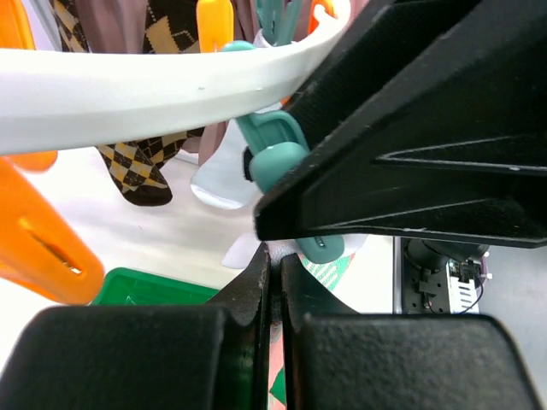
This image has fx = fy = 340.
> Say which is nearer to the lens: the surface at (465, 24) or the surface at (434, 30). Answer in a sentence.
Between the surface at (465, 24) and the surface at (434, 30), the one that comes first in depth is the surface at (465, 24).
> Camera-to-surface at (406, 373) range? Measure in cm. A rough figure will do. Answer in a sentence.
The distance between the lens and the surface at (406, 373) is 3 cm.
> Of the surface at (63, 213) and the surface at (416, 54), which has the smaller depth? Answer in a sentence.
Looking at the surface at (63, 213) and the surface at (416, 54), the camera sits closer to the surface at (416, 54).
> Does the camera see the surface at (385, 73) from a shorter distance than the surface at (64, 154)? (yes/no)
Yes.
> How far does the surface at (434, 30) sit from the surface at (406, 373)? Measure in cm. A rough figure will do. Answer in a sentence.
The actual distance between the surface at (406, 373) and the surface at (434, 30) is close to 10 cm.
